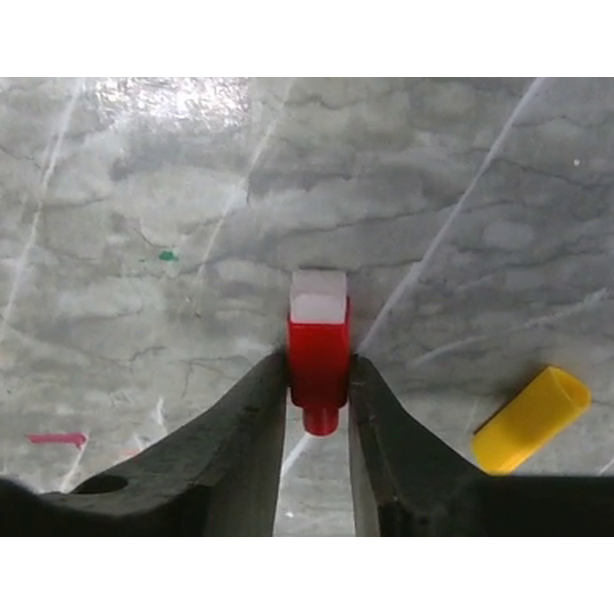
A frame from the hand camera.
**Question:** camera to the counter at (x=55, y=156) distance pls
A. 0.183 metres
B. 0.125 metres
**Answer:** B

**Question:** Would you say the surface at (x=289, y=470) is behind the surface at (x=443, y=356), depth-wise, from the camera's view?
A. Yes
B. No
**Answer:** A

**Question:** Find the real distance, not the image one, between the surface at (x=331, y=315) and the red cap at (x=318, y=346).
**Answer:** 0.009 metres.

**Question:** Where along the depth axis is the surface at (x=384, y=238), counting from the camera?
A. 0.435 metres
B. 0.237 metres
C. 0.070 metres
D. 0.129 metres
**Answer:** D

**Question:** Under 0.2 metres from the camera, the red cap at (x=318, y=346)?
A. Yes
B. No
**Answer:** A

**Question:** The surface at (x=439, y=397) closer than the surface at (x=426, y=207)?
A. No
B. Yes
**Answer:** A

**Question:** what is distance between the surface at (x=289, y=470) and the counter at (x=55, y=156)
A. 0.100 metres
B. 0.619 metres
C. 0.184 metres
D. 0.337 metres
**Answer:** A

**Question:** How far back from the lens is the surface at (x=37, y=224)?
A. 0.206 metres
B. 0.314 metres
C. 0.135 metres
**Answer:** C

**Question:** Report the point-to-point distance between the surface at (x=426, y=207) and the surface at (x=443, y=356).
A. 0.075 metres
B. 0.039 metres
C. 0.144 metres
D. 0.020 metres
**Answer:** B

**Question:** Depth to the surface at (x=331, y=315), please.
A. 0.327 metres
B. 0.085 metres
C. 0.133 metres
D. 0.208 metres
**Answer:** C

